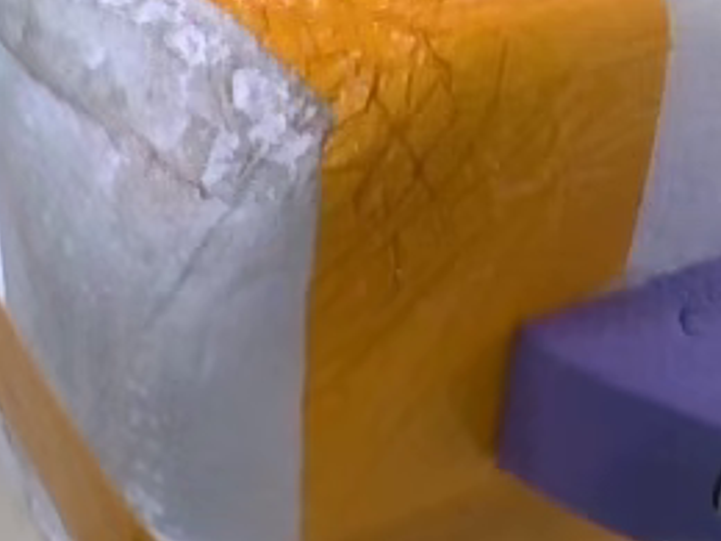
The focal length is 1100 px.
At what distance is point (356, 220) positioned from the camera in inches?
3.62

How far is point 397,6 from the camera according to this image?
0.095 m

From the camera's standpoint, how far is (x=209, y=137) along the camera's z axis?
0.296 feet

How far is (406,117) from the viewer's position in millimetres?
89

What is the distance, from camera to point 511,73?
0.312ft

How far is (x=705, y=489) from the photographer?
0.107m

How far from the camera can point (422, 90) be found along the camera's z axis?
9.0 centimetres

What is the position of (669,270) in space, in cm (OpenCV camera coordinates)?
(3.2, 0.0, 12.3)

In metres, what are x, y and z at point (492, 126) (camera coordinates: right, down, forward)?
(0.010, -0.011, 0.095)

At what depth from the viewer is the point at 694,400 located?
10.7 centimetres

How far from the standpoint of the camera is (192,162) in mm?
92

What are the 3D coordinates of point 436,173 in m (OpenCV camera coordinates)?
(0.006, -0.008, 0.093)
